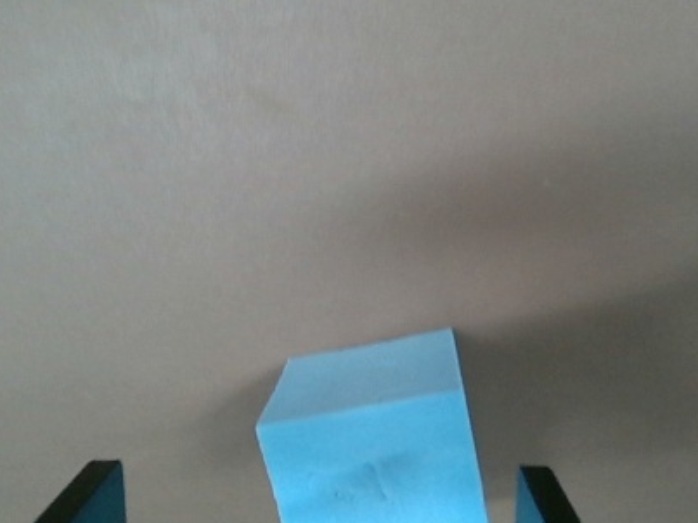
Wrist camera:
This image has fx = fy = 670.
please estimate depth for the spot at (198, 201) ~9.6 inches
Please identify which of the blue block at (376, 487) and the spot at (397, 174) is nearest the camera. the blue block at (376, 487)
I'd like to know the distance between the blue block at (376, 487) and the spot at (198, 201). ~4.7 inches
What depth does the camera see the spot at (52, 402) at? ~10.4 inches
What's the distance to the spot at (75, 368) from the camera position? ~10.2 inches
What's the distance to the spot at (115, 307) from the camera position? ~10.0 inches
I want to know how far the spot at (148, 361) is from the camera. ~10.1 inches
